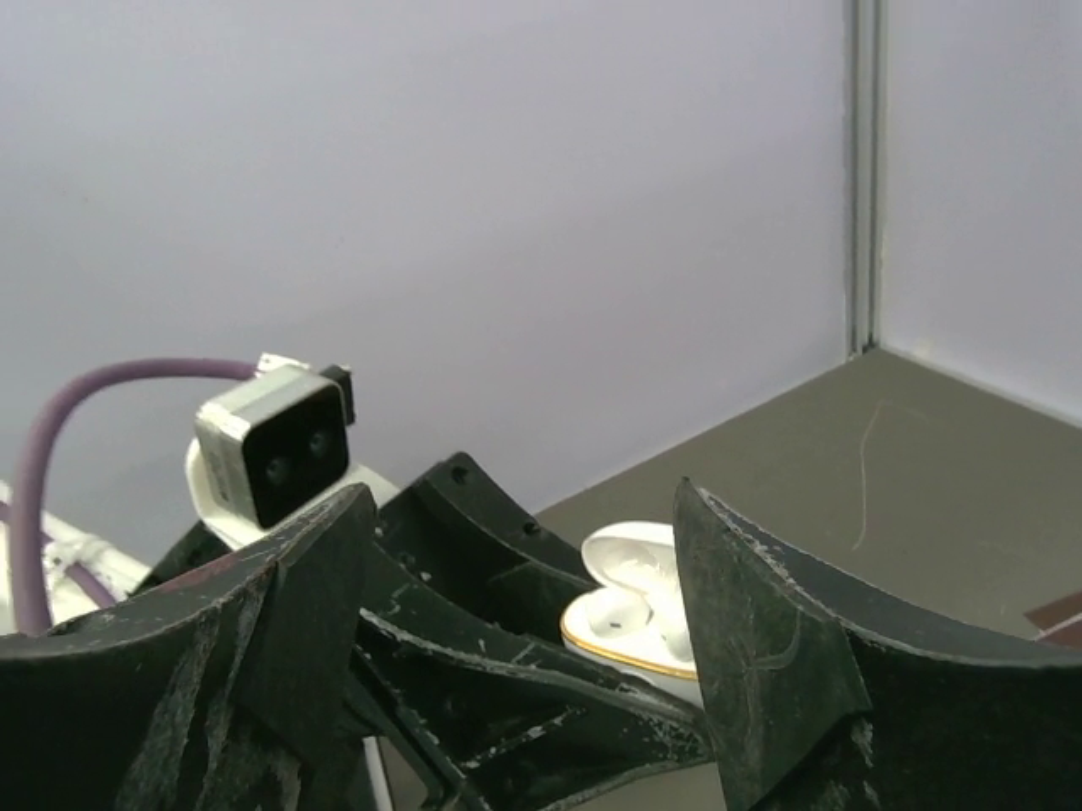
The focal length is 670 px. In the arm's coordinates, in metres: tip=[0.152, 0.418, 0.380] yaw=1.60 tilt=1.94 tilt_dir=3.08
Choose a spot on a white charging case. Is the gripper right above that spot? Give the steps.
White charging case: at (629, 625)
Spot straight below the gripper: (572, 677)
Error right in the image: about 0.017 m
Error up in the image: about 0.008 m
Image right, in the arm's axes = (cos(yaw), sin(yaw)) = (cos(1.60), sin(1.60)) = (-0.029, 1.000)
Image up, in the arm's axes = (-sin(yaw), cos(yaw)) = (-1.000, -0.029)
Move = error right * image right + error up * image up = 0.017 * (-0.029, 1.000) + 0.008 * (-1.000, -0.029) = (-0.008, 0.017) m
New position = tip + move = (0.152, 0.418) + (-0.008, 0.017) = (0.144, 0.435) m
Length of the move = sqrt((-0.008)^2 + 0.017^2) = 0.019 m
Lined up (within 0.02 m)? 0.019 < 0.02, so yes
